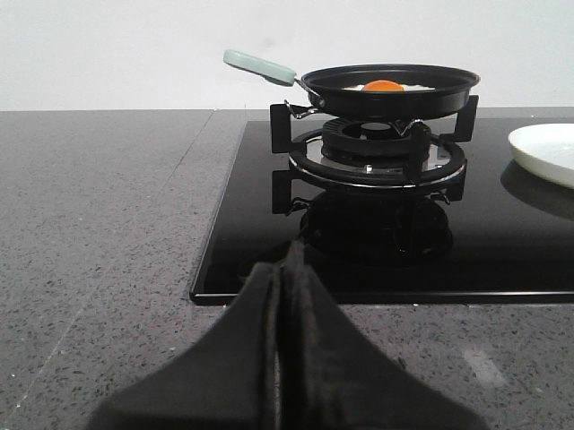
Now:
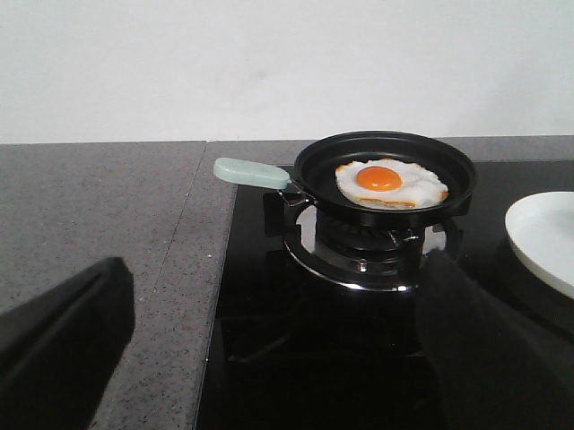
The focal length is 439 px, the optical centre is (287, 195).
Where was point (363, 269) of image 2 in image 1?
[370, 171]
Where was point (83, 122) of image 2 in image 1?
[95, 89]
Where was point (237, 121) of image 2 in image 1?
[243, 89]
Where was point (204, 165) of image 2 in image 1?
[211, 123]
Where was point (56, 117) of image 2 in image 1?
[70, 84]
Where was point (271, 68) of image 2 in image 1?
[277, 35]
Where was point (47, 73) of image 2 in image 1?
[64, 38]
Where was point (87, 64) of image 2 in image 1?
[102, 30]
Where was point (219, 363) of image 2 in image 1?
[226, 230]
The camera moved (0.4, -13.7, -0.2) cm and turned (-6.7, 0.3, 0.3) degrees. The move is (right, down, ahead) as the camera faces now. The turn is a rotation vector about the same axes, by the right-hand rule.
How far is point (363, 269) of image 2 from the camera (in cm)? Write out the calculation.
Match in image 1: (370, 171)
Lens distortion: small
Without the rotation = (370, 171) rotated by (6.7, -0.3, -0.3) degrees = (368, 119)
Parallax in y = 119 - 269 = -150 px
Pixels from centre = 119 - 195 = -76 px
Depth = (focal length × move down - pixels from centre × move ahead) / parallax = (439 × (-13.7) - (-76) × (-0.2)) / (-150) = (-6014.3 - 15.2) / (-150) = -6029.5 / (-150) = 40.2 cm
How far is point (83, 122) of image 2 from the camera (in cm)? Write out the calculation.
Match in image 1: (95, 89)
Lens distortion: small
Without the rotation = (95, 89) rotated by (6.7, -0.3, -0.3) degrees = (85, 34)
Parallax in y = 34 - 122 = -88 px
Pixels from centre = 34 - 195 = -161 px
Depth = (focal length × move down - pixels from centre × move ahead) / parallax = (439 × (-13.7) - (-161) × (-0.2)) / (-88) = (-6014.3 - 32.2) / (-88) = -6046.5 / (-88) = 68.7 cm
